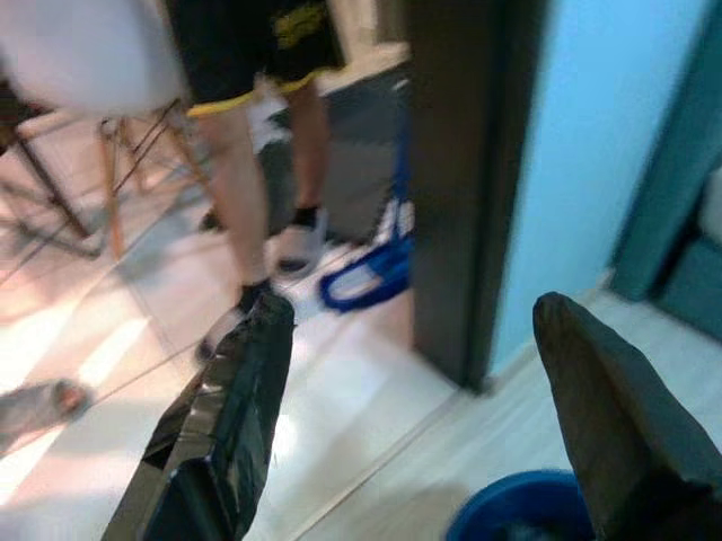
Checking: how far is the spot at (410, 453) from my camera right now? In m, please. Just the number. 0.842
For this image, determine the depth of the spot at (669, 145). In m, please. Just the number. 0.845
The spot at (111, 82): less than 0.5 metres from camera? No.
